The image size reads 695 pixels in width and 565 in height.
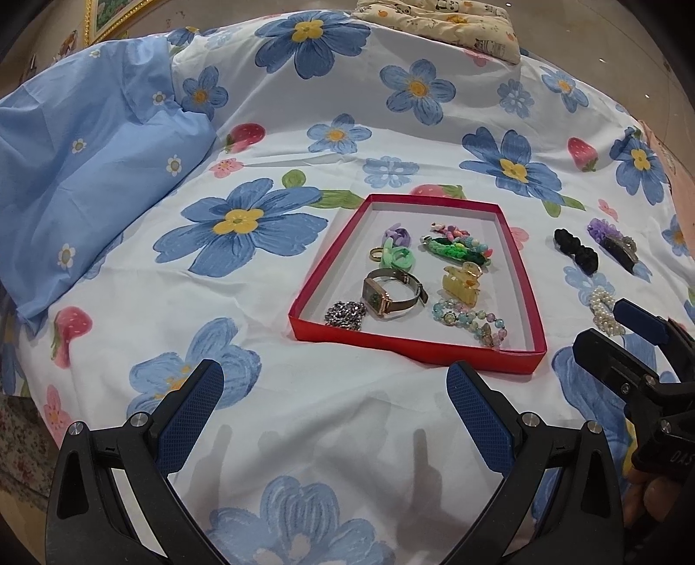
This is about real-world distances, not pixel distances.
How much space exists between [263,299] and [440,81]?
24.52 inches

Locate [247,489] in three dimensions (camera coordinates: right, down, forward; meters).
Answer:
(-0.048, 0.112, 0.111)

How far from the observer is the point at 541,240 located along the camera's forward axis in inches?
12.44

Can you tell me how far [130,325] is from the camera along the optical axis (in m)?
0.237

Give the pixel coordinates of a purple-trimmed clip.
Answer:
(615,242)

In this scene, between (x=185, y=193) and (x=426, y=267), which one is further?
(x=185, y=193)

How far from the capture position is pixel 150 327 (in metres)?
0.237

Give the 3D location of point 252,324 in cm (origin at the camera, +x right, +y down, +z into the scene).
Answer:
(-6.4, 3.0, 19.9)

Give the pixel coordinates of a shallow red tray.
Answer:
(304, 318)

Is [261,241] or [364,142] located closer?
[261,241]

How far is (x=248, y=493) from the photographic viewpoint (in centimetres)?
11.0

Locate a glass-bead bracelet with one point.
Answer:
(470,322)

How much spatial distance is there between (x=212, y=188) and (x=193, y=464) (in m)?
0.517

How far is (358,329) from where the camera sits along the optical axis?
0.236 m

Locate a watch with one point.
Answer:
(388, 294)

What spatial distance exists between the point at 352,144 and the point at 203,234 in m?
0.373

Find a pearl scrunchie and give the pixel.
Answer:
(604, 307)

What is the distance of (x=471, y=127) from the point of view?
0.502 m

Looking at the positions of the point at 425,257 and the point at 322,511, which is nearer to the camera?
the point at 322,511

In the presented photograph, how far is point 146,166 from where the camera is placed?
0.429 m

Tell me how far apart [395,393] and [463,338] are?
0.328ft

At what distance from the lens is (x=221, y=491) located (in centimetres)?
10.7

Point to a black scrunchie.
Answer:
[576, 250]
